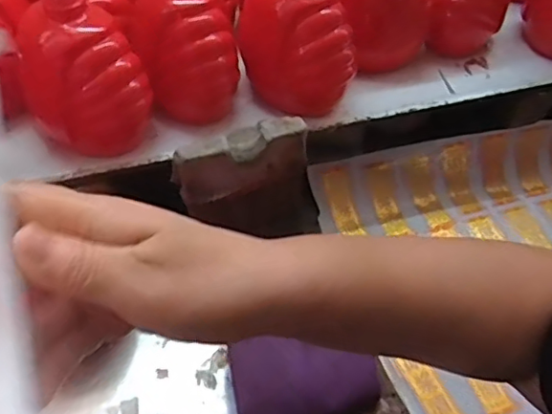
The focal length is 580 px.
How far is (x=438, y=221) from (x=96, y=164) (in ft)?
1.240

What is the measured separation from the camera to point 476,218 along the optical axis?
670 mm

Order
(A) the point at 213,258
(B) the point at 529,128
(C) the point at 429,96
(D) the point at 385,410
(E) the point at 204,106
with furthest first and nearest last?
(B) the point at 529,128 > (C) the point at 429,96 > (E) the point at 204,106 > (D) the point at 385,410 > (A) the point at 213,258

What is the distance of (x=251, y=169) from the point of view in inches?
20.92

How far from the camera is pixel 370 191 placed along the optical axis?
667mm

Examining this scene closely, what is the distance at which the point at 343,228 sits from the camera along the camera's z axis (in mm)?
658

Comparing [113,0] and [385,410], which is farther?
[113,0]

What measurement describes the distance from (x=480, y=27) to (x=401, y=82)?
0.109 m

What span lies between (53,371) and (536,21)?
0.621m

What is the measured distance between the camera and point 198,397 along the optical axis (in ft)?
1.747

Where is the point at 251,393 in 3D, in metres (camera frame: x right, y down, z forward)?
(-0.021, 0.154, 0.496)

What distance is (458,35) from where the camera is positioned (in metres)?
0.636

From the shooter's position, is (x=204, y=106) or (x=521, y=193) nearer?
(x=204, y=106)

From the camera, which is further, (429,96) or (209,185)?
(429,96)

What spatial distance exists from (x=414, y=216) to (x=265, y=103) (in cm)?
22.0

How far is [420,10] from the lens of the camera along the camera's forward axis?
1.975ft

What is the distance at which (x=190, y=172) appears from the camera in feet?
1.679

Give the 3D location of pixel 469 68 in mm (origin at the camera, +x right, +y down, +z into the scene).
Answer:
(217, -156, 637)

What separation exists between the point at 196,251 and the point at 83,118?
0.289 m

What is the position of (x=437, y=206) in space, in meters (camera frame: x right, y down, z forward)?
(0.186, -0.002, 0.667)

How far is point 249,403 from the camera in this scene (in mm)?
496

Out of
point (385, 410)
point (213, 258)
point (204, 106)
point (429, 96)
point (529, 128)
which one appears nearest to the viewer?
point (213, 258)

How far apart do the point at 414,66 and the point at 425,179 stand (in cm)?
13.1
